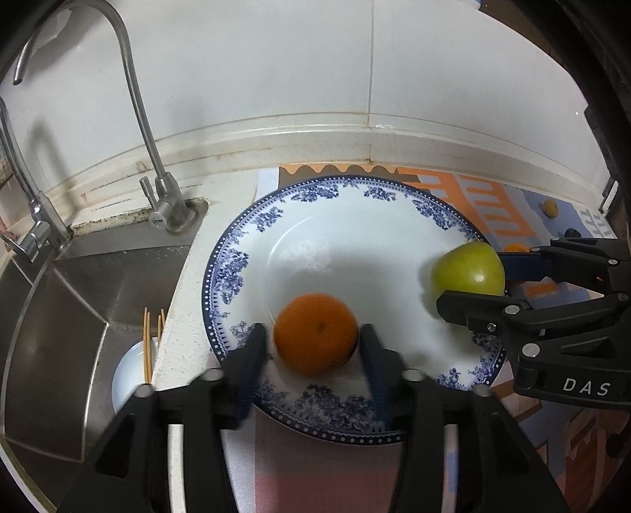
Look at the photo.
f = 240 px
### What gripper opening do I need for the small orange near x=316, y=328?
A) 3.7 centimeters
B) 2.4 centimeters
A

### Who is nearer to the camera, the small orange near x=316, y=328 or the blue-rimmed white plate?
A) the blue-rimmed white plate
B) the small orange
B

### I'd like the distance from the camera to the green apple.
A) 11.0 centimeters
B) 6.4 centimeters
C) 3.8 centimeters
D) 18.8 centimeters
A

